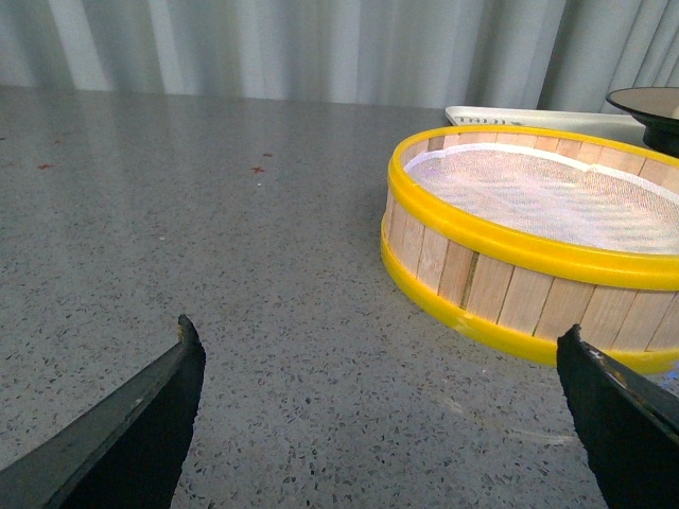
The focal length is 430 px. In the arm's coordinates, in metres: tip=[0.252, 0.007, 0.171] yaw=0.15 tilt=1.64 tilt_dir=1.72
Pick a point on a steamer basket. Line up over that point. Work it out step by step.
Steamer basket: at (512, 288)
Spot straight below the gripper: below the picture
Gap right in the picture ≈ 0.077 m
Gap up in the picture ≈ 0.095 m
Picture right, in the arm's axes = (cos(yaw), sin(yaw)) = (cos(0.15), sin(0.15)) = (0.989, 0.149)
Picture up, in the arm's axes = (-sin(yaw), cos(yaw)) = (-0.149, 0.989)
Move = gap right · picture right + gap up · picture up = 0.077 · (0.989, 0.149) + 0.095 · (-0.149, 0.989) = (0.062, 0.105) m
Target = tip + move = (0.252, 0.007) + (0.062, 0.105) = (0.314, 0.112) m
Distance to move = √(0.062² + 0.105²) = 0.122 m
Lined up before moving (within 0.02 m)? 0.122 ≥ 0.02, so no
